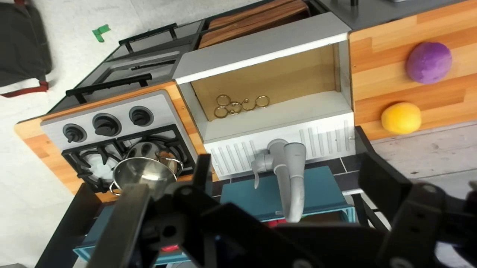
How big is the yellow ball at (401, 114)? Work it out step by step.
Actual size ≈ 6.3 cm
Edges: (401, 102), (401, 134)
Apparent size = 134 - 102 = 32 px
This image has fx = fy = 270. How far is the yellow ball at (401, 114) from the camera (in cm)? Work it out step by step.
Depth = focal length * actual size / apparent size = 270 * 6.3 / 32 = 53.2 cm
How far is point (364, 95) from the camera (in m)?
0.53
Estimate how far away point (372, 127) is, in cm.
56.8
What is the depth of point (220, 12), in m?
1.00
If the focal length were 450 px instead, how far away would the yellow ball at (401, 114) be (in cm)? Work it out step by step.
Depth = focal length * actual size / apparent size = 450 * 6.3 / 32 = 88.6 cm
